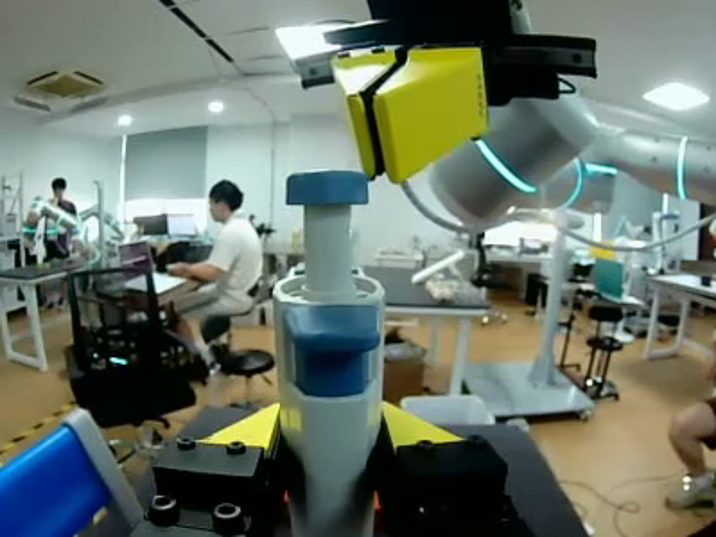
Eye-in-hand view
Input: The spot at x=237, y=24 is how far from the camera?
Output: 236 cm.
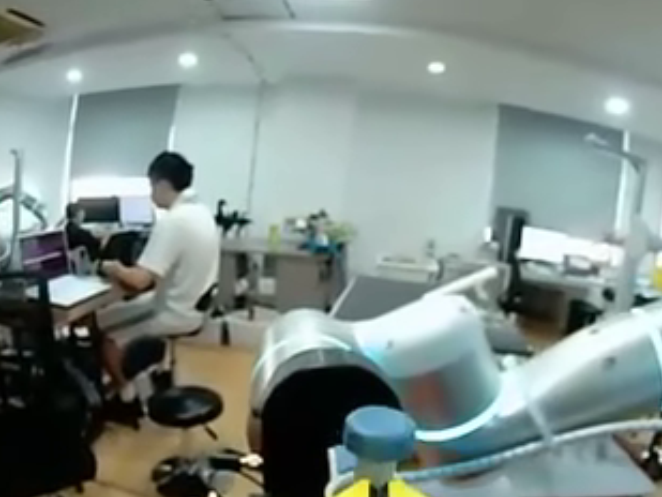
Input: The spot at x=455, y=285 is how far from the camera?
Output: 197 cm.
